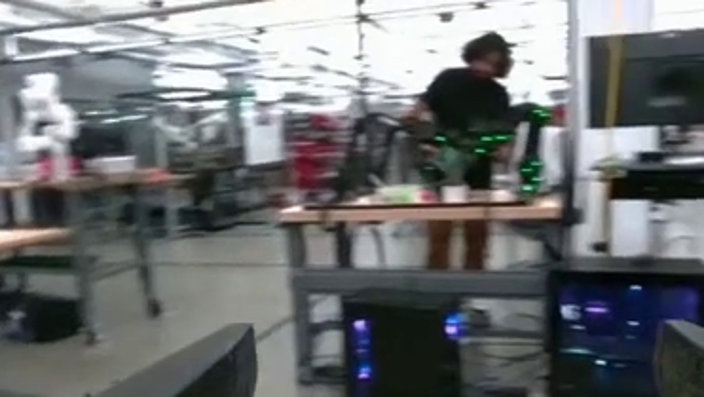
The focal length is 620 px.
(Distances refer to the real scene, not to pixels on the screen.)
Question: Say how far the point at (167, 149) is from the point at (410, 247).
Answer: 306 cm.

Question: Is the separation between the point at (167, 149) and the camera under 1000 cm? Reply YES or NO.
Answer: YES.

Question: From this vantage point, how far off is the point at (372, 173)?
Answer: 321 cm.

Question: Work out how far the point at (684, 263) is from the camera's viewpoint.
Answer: 208 cm.

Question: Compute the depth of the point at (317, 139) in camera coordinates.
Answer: 583 cm.

